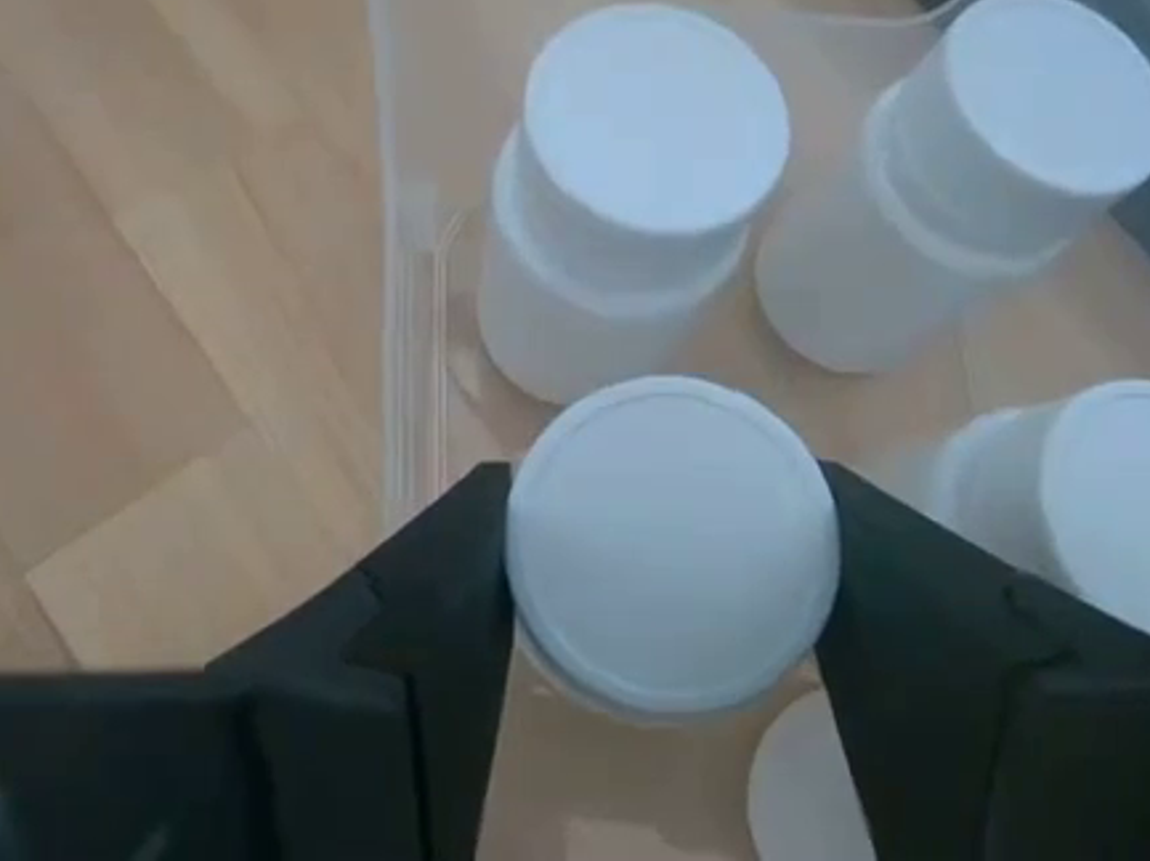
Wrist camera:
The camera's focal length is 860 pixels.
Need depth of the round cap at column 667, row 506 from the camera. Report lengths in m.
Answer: Its depth is about 0.092 metres.
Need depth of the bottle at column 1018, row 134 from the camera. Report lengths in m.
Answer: Its depth is about 0.118 metres.
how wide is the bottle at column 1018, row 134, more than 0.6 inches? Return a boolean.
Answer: true
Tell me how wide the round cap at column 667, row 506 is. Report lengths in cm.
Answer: 3.4 centimetres, roughly.
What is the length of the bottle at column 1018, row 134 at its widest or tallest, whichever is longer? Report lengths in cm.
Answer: It's about 7.7 centimetres long.
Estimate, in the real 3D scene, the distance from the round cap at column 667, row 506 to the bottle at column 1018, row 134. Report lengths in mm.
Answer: My estimate is 75 millimetres.
